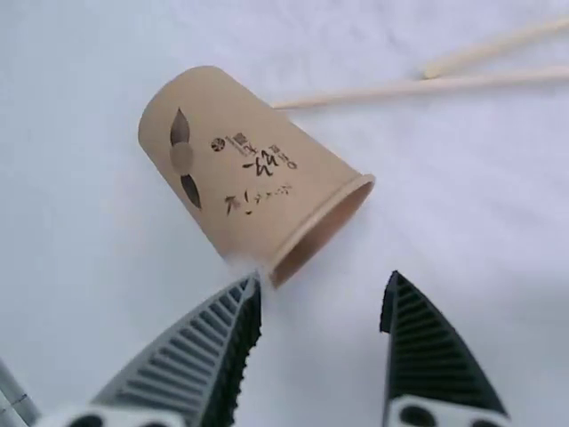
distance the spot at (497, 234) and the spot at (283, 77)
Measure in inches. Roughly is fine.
about 5 inches

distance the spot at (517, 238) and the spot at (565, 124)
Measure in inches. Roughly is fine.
about 2 inches

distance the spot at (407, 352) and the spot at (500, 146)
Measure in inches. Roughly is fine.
about 4 inches

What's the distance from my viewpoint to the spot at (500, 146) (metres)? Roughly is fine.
about 0.17 metres

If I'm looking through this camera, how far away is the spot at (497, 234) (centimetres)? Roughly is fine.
about 18 centimetres

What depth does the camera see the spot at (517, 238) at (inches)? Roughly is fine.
about 7 inches

